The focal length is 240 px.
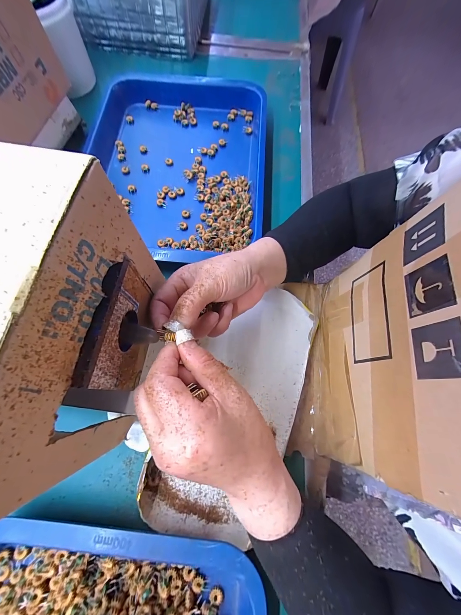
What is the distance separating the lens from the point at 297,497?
0.593ft

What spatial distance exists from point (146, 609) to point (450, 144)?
1.626 ft

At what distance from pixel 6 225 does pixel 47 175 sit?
0.034 m

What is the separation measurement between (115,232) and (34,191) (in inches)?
1.80

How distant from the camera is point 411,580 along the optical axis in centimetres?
22.2

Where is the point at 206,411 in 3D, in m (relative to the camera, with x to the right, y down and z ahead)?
(-0.015, 0.064, 0.147)

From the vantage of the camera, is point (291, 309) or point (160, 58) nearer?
point (291, 309)

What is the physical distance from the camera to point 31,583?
23.0 cm

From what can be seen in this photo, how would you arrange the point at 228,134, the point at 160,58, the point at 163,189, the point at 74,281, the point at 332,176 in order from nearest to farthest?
the point at 74,281, the point at 163,189, the point at 228,134, the point at 160,58, the point at 332,176

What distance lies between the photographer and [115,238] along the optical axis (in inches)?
6.33

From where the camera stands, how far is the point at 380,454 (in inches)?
7.51

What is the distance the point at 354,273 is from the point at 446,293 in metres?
0.115

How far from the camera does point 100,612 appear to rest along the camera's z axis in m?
0.206

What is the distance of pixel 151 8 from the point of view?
45.4 centimetres

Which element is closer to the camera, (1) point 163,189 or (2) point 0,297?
(2) point 0,297

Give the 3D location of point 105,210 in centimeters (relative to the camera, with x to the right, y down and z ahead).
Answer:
(-7.7, -6.0, 14.6)

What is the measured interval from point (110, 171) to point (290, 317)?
15.59 inches

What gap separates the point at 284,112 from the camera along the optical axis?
0.469 metres

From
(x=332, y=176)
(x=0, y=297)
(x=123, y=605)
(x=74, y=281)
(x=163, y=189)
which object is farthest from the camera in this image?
(x=332, y=176)

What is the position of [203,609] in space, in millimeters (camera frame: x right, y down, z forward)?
(-26, 292, 230)

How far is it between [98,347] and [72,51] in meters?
0.604

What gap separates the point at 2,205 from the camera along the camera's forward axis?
0.381 ft

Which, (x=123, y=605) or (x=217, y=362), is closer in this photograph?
(x=217, y=362)
